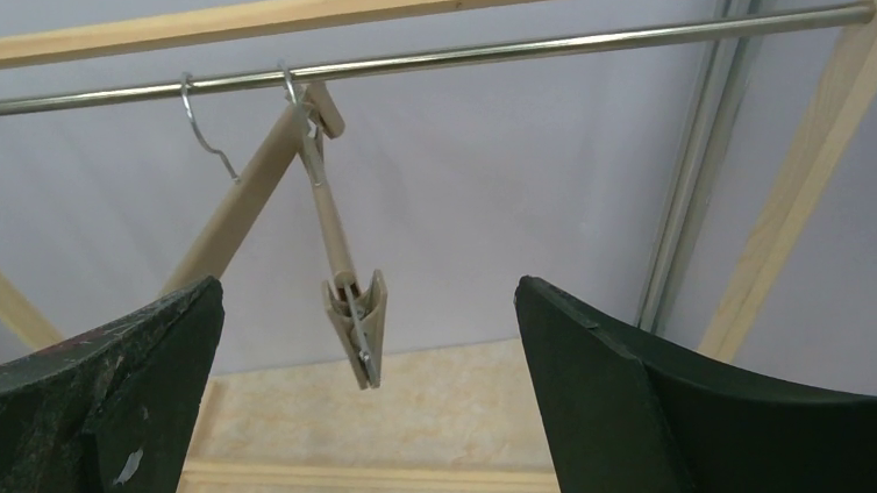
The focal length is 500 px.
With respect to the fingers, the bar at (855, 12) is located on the right.
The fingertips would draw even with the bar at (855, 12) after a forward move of 138mm.
